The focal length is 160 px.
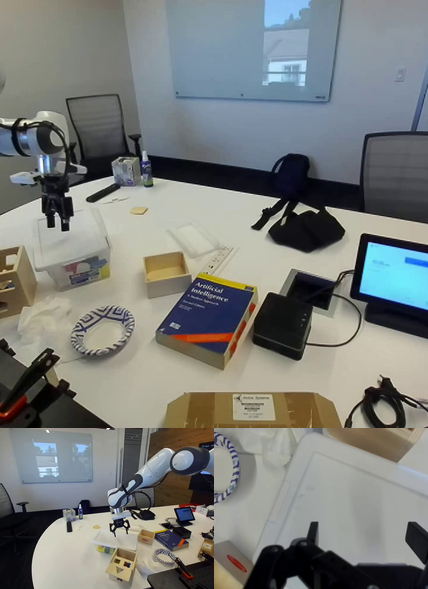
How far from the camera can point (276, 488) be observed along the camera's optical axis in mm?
362

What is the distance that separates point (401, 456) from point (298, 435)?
18.6 centimetres

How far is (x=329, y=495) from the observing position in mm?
213

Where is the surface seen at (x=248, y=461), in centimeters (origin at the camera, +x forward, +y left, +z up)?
(37.2, 16.0, 10.3)

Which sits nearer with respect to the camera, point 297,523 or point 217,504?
point 297,523

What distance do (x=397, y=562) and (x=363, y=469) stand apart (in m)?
0.120

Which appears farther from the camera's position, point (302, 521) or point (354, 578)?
point (302, 521)

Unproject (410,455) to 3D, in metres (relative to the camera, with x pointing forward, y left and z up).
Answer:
(0.296, -0.167, 0.099)

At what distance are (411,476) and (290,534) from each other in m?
0.169

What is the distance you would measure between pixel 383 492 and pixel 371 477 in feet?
0.077

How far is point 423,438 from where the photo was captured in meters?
0.290

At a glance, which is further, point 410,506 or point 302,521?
point 302,521

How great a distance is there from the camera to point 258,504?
37.3 centimetres

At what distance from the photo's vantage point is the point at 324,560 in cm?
9.0

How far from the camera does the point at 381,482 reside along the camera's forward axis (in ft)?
0.635

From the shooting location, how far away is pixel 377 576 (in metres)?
0.085

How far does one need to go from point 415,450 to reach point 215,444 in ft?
1.344

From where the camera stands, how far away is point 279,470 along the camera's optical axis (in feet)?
1.170

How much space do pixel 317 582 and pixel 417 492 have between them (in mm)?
156

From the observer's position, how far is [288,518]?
0.739 ft

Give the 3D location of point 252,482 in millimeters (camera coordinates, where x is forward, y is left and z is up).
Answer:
(373, 151, 58)

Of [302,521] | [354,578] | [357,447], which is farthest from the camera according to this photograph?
[357,447]

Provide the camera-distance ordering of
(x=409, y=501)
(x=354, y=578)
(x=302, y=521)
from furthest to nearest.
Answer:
(x=302, y=521), (x=409, y=501), (x=354, y=578)
